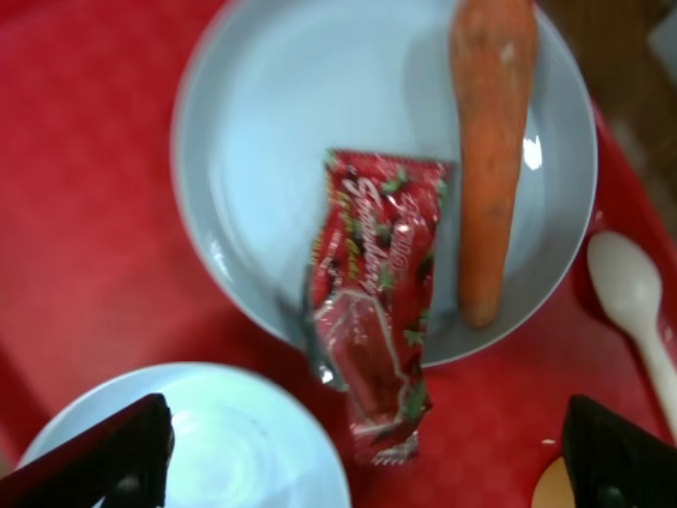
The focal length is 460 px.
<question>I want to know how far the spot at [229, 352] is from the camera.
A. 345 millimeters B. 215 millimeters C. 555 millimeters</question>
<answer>B</answer>
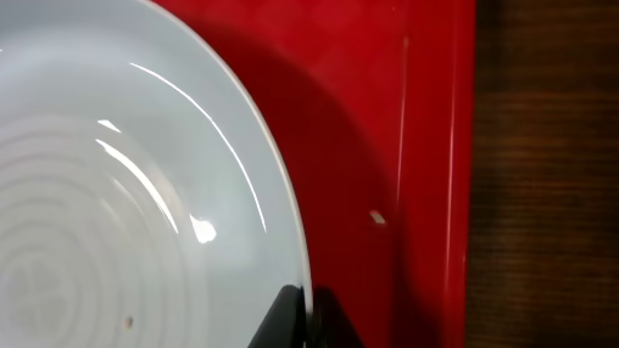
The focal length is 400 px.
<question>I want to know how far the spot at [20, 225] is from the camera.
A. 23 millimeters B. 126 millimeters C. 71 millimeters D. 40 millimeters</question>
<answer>B</answer>
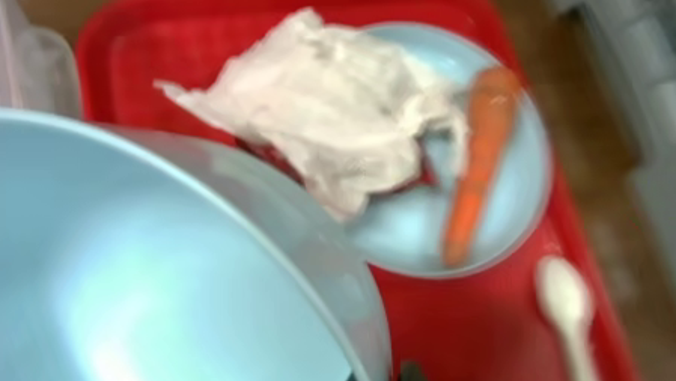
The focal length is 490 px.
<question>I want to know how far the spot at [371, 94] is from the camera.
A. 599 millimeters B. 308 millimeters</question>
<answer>B</answer>
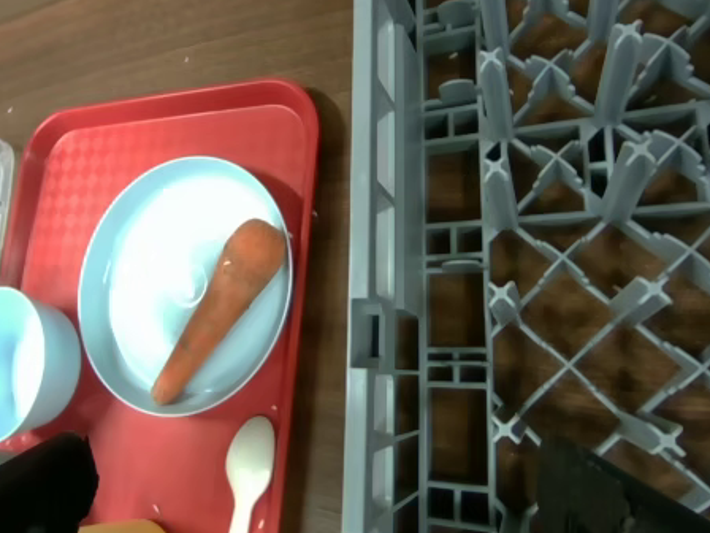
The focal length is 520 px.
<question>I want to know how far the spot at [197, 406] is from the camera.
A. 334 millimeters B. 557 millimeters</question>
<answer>A</answer>
